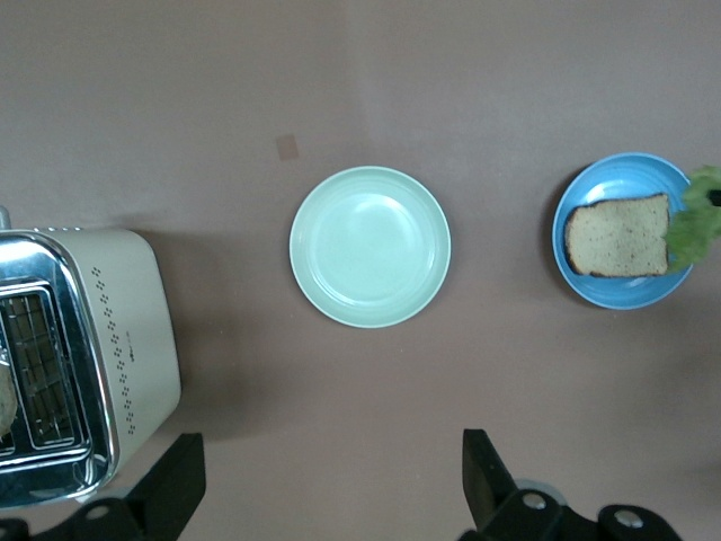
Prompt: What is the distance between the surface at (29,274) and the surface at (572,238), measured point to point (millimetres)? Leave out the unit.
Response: 587

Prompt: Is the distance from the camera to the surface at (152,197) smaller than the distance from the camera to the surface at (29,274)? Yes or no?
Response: no

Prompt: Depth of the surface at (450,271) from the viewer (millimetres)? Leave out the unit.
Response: 573

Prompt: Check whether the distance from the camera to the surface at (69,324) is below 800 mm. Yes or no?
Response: yes

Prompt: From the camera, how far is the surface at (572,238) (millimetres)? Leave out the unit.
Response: 559

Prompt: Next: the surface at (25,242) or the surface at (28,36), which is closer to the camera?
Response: surface at (25,242)

